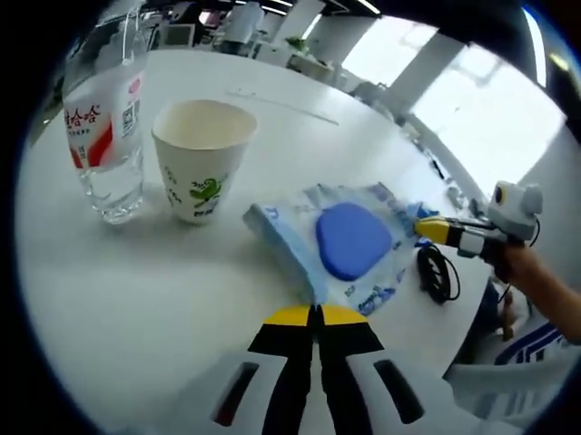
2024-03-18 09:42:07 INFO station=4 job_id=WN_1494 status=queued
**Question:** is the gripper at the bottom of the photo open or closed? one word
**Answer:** closed

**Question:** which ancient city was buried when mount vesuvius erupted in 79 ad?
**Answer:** pompeii was buried by the eruption, along with nearby towns like herculaneum.

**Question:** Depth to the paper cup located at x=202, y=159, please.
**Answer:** 87 millimetres

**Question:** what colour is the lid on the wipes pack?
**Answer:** the lid is blue.

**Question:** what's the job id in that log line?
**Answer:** the job id is WN_1494.

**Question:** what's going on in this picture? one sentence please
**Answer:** a gripper is reaching over a white table with a bottle, a paper cup and a soft pack of wipes on it, while another gripper is at the right side of the pack.

